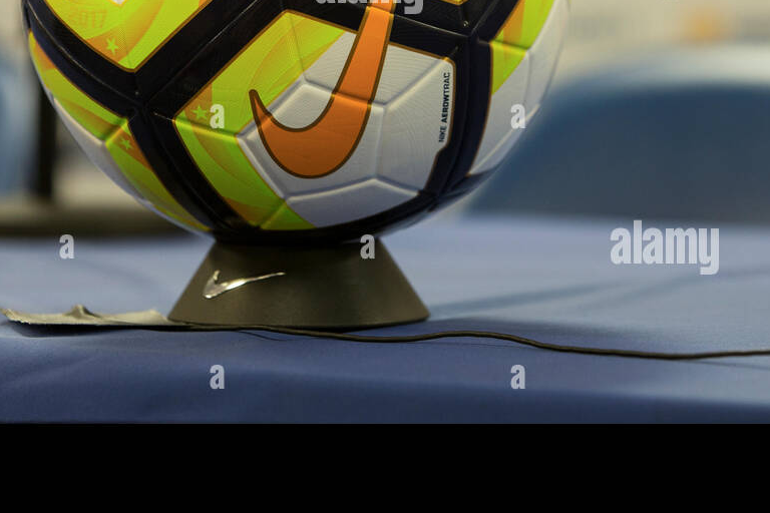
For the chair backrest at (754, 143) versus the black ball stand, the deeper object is the chair backrest.
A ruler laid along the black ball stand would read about 10 centimeters.
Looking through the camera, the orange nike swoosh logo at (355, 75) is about 77 centimeters away.
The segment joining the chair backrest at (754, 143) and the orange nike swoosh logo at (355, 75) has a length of 72 centimeters.
